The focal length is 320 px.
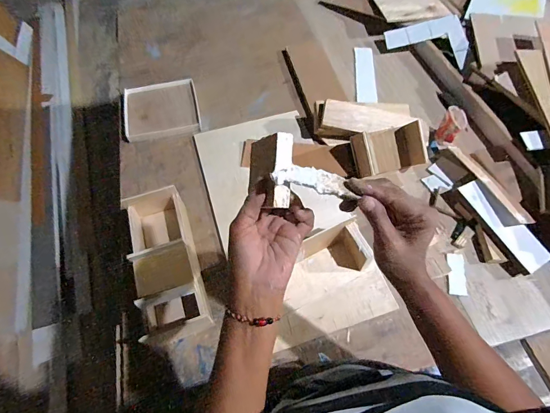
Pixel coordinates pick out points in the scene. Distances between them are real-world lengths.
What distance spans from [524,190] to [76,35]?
2.432 meters

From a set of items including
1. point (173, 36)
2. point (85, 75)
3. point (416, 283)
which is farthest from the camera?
point (85, 75)

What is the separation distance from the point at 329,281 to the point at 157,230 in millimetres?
329

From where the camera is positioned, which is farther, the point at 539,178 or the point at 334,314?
the point at 539,178

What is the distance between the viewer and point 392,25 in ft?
2.976

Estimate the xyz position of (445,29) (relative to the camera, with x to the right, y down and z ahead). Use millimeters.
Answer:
(449, -466, 853)

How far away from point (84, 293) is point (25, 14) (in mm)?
1768

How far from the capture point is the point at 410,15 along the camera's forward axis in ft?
2.981

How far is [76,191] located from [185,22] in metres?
0.887

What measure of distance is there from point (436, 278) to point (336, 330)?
198 mm

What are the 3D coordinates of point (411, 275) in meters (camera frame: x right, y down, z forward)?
(0.128, 0.064, 0.303)

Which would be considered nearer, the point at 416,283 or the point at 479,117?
the point at 416,283

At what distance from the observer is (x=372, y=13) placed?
936 mm

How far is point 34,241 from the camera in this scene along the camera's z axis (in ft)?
4.160

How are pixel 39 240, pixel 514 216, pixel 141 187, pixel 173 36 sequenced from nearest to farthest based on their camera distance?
pixel 514 216
pixel 141 187
pixel 173 36
pixel 39 240

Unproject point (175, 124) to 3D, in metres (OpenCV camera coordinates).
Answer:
(-0.232, -0.190, 0.752)

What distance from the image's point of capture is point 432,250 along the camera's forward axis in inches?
22.69

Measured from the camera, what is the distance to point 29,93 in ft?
5.232

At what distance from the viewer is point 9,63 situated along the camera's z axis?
1690mm

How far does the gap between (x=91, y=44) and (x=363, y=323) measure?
7.827ft

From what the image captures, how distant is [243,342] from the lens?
29.3cm

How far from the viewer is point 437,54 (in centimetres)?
82.6
